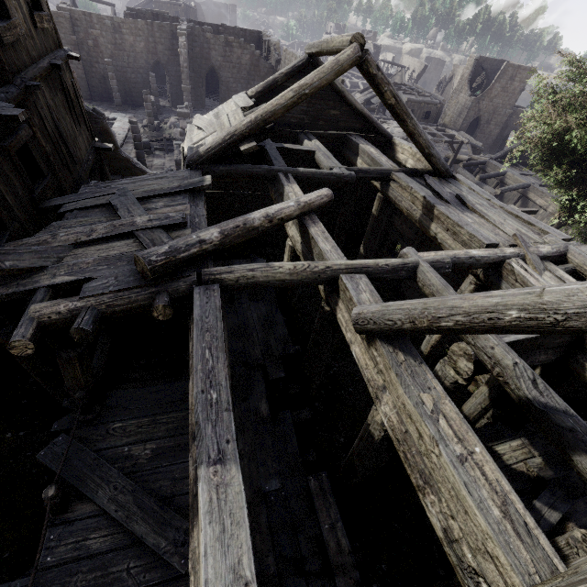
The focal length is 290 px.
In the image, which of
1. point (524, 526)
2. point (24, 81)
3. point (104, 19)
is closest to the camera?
point (524, 526)

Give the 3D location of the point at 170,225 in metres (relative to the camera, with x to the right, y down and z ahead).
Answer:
(-2.34, -1.30, 5.56)

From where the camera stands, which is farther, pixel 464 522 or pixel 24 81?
pixel 24 81

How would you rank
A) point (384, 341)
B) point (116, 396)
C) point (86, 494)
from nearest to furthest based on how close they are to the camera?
1. point (384, 341)
2. point (86, 494)
3. point (116, 396)

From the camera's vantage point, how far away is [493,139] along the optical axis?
4225 cm

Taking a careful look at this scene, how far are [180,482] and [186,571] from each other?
1237mm

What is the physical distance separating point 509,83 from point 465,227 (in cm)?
4589

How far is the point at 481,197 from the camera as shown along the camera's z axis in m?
9.35

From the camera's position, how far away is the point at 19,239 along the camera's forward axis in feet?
18.0

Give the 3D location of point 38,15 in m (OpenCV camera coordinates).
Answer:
(-6.87, -7.51, 7.92)

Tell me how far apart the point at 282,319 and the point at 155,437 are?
4075mm

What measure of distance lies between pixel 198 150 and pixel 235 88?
31.0m

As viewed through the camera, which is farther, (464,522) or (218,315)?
(218,315)

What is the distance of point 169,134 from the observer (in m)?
26.1

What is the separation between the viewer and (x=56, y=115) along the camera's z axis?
330 inches

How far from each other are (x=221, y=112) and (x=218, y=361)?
29.7ft

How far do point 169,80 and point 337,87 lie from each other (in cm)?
2743

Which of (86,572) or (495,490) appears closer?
(495,490)

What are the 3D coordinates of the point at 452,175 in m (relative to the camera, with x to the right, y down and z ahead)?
(5.65, -4.18, 10.41)

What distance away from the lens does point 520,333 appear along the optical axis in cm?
287

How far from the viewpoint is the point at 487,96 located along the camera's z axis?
126 feet

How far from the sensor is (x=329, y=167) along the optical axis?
9297 mm

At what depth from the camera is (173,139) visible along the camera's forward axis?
77.4 feet
